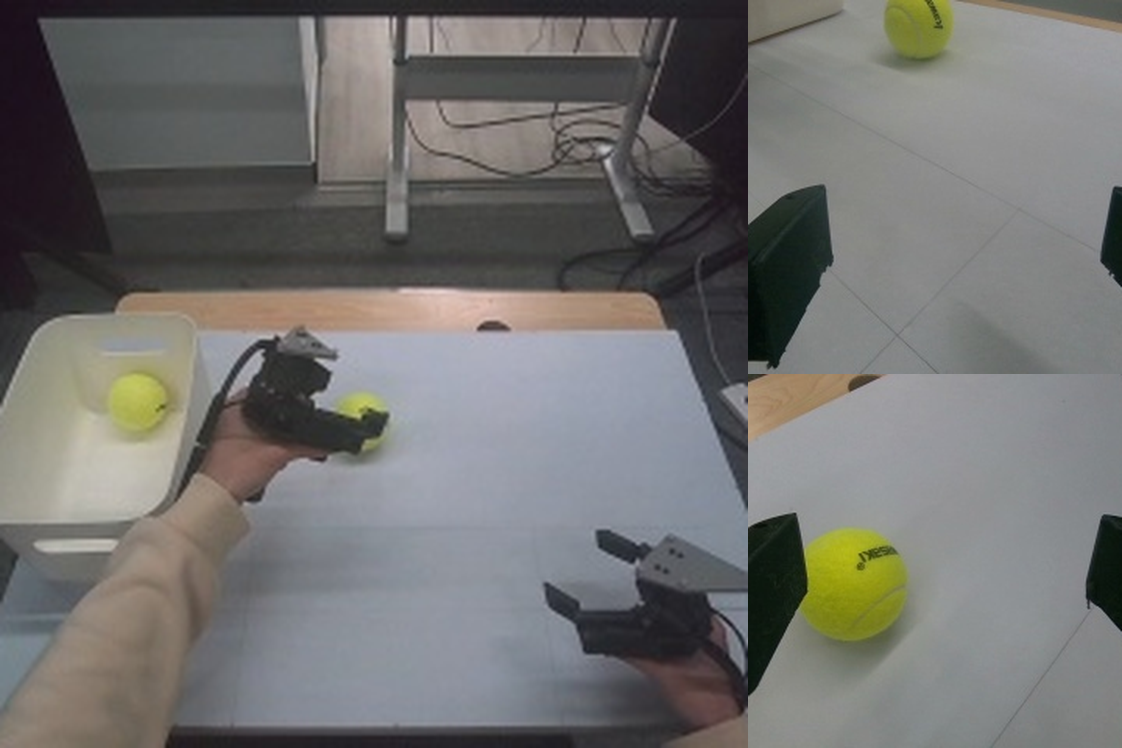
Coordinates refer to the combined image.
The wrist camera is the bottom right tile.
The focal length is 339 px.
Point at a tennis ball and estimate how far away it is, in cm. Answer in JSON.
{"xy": [856, 583], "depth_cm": 17.1}
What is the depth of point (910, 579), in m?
0.242
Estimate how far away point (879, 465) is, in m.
0.291
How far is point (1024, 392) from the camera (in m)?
0.376
